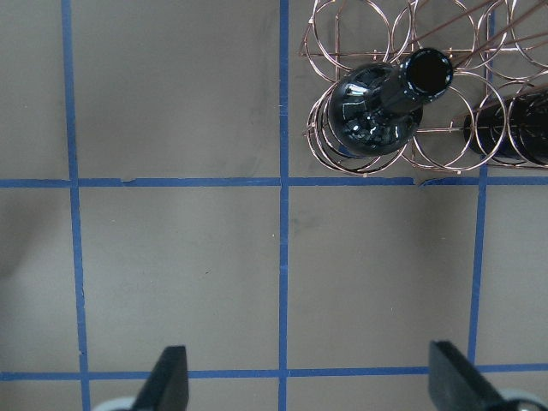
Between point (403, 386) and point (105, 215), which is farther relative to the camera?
point (403, 386)

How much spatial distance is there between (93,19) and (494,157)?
0.478 metres

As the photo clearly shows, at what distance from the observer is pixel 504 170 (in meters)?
0.470

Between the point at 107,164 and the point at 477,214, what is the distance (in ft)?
1.446

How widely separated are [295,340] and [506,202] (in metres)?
0.305

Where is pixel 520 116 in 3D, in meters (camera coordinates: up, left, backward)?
(0.076, -0.210, -0.344)

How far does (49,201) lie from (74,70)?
0.501 feet

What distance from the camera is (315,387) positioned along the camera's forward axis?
0.496 meters

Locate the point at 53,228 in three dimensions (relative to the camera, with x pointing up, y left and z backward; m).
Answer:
(-0.030, 0.265, -0.463)

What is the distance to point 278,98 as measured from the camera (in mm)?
453

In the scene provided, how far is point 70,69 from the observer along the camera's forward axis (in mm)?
443

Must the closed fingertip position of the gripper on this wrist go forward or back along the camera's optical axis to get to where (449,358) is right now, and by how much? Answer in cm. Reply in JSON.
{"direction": "back", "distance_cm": 3.0}

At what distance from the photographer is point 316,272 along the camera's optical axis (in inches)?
18.83

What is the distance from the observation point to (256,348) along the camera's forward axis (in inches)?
19.19

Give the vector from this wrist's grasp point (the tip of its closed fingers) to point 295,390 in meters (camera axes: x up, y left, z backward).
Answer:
(-0.176, -0.010, -0.336)

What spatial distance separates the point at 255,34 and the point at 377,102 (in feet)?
0.764

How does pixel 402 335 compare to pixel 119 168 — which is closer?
pixel 119 168

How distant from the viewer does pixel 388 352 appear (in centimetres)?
49.3

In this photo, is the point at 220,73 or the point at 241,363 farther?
the point at 241,363

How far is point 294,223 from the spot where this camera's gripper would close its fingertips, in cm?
31.3

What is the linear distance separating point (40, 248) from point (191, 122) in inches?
9.18

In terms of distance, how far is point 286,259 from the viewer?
1.560 ft

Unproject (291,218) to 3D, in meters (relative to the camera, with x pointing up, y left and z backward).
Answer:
(-0.019, -0.015, -0.470)

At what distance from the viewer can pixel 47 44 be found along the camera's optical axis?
0.438 m

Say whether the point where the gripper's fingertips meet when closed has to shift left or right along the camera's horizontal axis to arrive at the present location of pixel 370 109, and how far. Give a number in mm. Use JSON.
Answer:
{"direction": "right", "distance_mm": 53}
